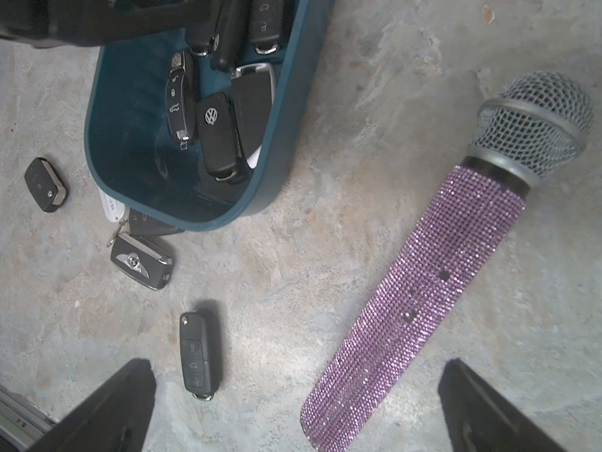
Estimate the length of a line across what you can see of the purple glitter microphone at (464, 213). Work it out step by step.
Real span ≈ 23.7 cm
Edge pixels: (300, 419), (571, 80)
Span in pixels = √((571 − 300)² + (419 − 80)²) = 434 px
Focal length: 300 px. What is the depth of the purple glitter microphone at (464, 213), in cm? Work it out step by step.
Distance = focal length × real span ÷ span in pixels = 300 × 23.7 ÷ 434 = 16.4 cm
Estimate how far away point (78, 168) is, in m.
0.348
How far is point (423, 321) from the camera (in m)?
0.168
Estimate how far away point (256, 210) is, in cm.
22.4
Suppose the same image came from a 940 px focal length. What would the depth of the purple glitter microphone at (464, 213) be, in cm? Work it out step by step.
Distance = focal length × real span ÷ span in pixels = 940 × 23.7 ÷ 434 = 51.3 cm
